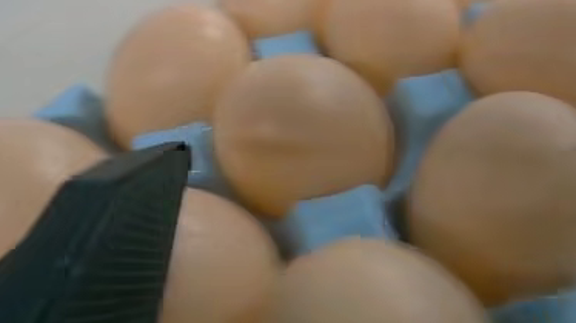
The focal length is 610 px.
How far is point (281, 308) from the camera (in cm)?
9.4
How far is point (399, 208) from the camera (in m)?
0.135
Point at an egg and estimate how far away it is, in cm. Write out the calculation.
Location: (173, 63)
Edges: (104, 92), (249, 43)
Apparent size = sqrt((249 - 104)^2 + (92 - 43)^2) = 153 px
True size ≈ 3.9 cm
Distance = focal length * true size / apparent size = 610 * 3.9 / 153 = 15.5 cm
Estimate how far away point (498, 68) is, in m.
0.147
